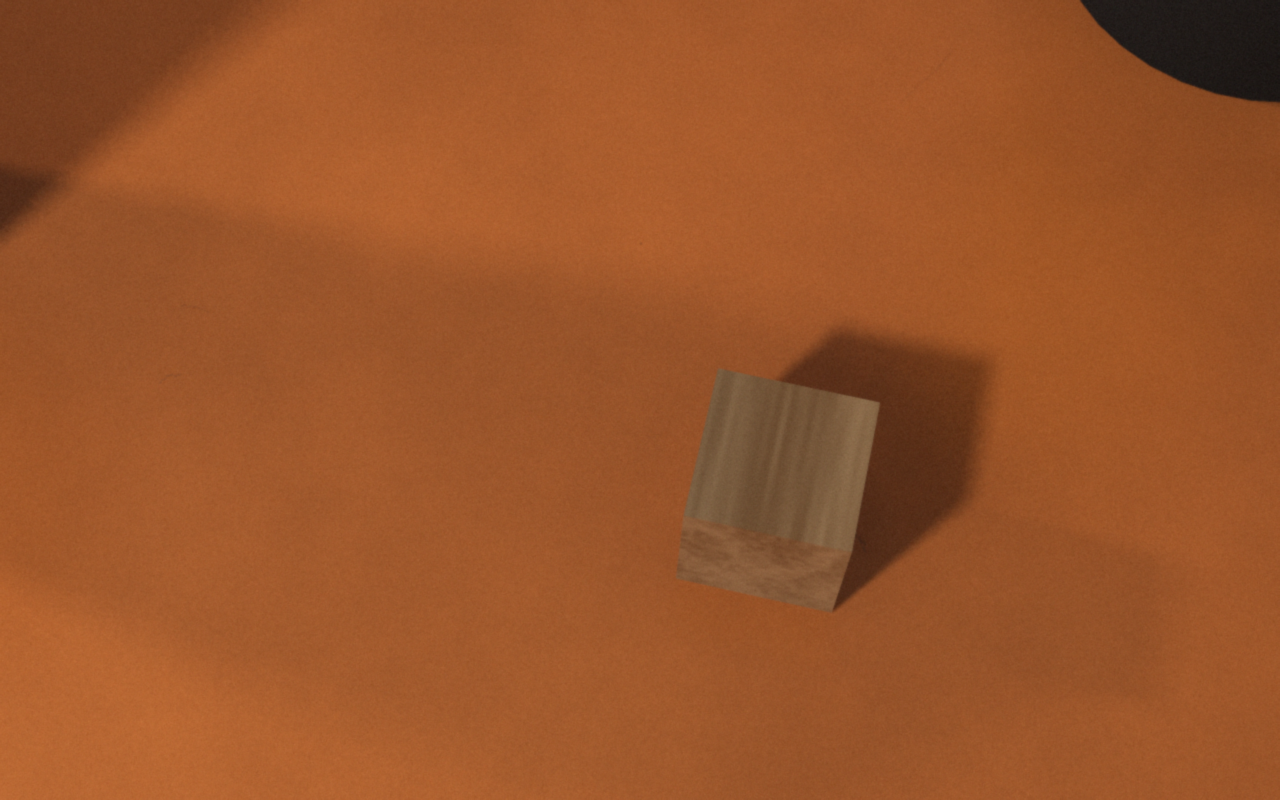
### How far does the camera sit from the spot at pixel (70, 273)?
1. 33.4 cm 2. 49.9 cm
1.

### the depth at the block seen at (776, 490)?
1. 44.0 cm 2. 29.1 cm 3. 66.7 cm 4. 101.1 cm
2.

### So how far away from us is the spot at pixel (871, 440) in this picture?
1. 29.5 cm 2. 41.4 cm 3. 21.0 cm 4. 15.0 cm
1.

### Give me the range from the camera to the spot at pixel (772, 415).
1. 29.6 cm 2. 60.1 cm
1.

